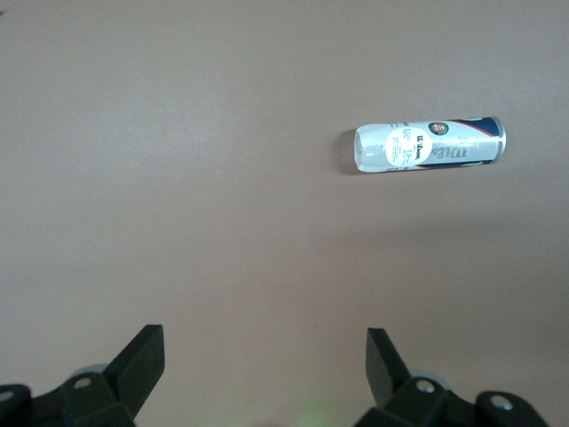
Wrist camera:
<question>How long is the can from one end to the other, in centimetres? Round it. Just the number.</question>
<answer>24</answer>
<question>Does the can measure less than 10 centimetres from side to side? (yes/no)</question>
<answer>Yes</answer>
